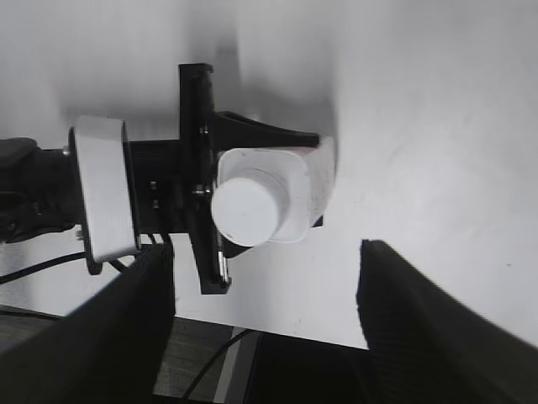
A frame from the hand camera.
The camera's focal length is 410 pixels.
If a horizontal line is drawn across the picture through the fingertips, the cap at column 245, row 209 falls above it.
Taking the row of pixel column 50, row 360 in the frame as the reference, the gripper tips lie above it.
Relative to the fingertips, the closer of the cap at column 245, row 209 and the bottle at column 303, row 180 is the cap.
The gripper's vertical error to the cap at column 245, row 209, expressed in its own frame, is 1.0 inches down.
